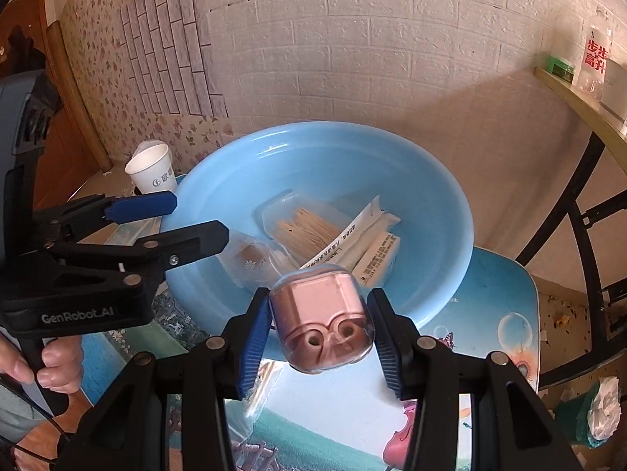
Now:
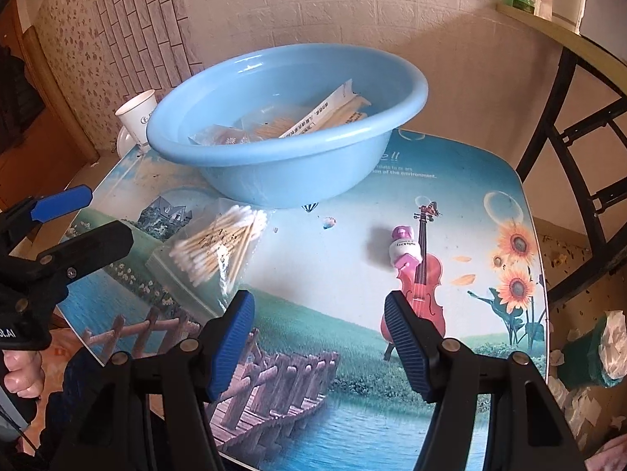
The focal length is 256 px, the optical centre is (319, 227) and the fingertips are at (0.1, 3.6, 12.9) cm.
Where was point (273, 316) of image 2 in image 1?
[291, 439]
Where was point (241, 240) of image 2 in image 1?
[265, 371]
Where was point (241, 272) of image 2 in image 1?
[264, 397]
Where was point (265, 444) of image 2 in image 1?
out of view
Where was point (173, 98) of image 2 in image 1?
[196, 177]
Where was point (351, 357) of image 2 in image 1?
out of view
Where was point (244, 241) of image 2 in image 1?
[268, 372]
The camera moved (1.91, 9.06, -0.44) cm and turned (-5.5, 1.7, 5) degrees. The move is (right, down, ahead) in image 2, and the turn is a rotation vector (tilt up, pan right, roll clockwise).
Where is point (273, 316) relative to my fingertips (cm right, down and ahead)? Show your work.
Match in image 1: (291, 439)
Lens distortion: too large to triangulate
Depth ≈ 16.8 cm
Right of the camera ≈ -3.2 cm
Down from the camera ≈ 6.2 cm
From the fingertips = (right, down, depth) − fingertips = (-3.2, 6.2, 16.8) − (0.1, 3.6, 12.9) = (-3.3, 2.6, 3.9) cm
Between the fingers? no
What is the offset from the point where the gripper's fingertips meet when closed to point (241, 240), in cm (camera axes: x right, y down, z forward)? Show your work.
Match in image 1: (265, 371)
Lens distortion: too large to triangulate
Depth ≈ 18.5 cm
Right of the camera ≈ -5.8 cm
Down from the camera ≈ 1.0 cm
From the fingertips = (right, down, depth) − fingertips = (-5.8, 1.0, 18.5) − (0.1, 3.6, 12.9) = (-5.9, -2.6, 5.6) cm
Between the fingers? no
